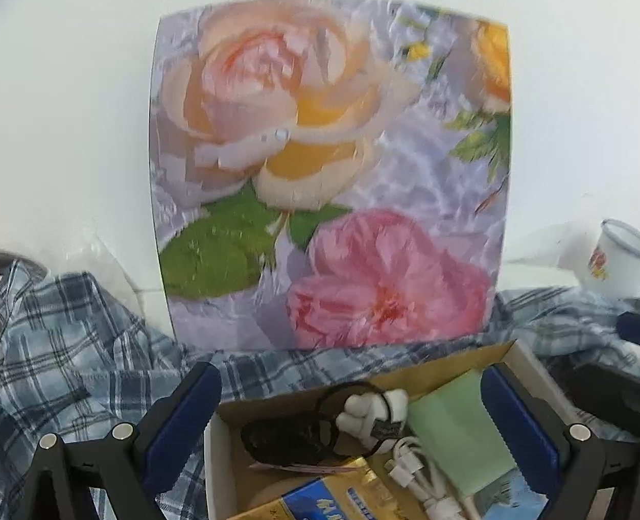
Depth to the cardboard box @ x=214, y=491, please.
Approximately 131 millimetres.
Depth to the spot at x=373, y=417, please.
Approximately 178 millimetres.
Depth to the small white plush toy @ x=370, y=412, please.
Approximately 179 millimetres.
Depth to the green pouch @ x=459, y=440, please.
Approximately 157 millimetres.
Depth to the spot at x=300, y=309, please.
Approximately 254 millimetres.
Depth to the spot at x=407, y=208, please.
Approximately 232 millimetres.
